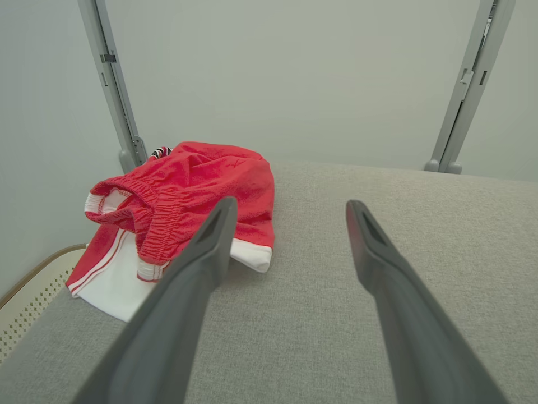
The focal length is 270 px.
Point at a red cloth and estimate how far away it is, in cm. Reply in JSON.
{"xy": [174, 208], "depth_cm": 22.9}
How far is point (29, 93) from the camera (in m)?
0.52
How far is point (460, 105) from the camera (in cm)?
73.7
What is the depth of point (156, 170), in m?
0.30
